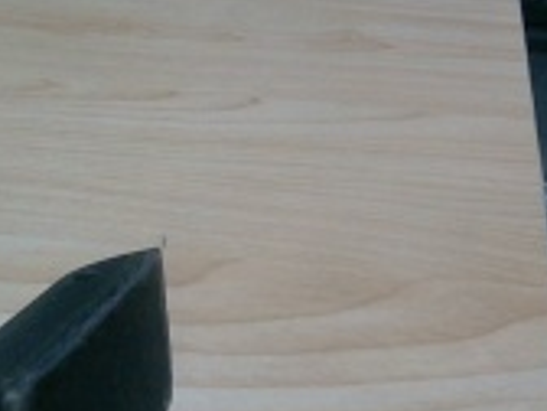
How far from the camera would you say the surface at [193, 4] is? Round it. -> ~0.38 metres
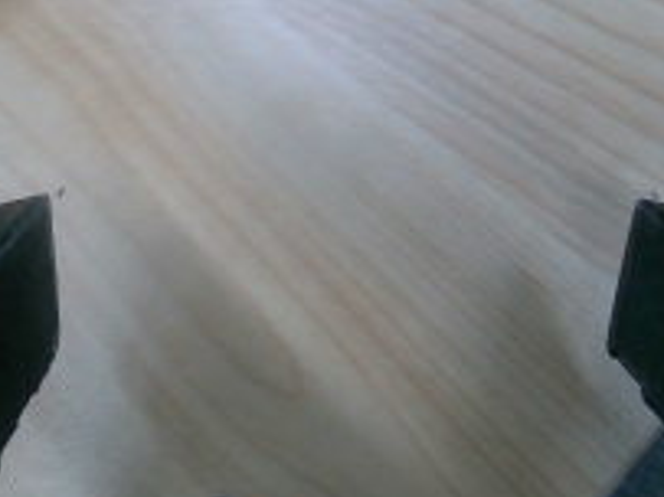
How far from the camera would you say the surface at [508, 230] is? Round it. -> ~0.13 metres
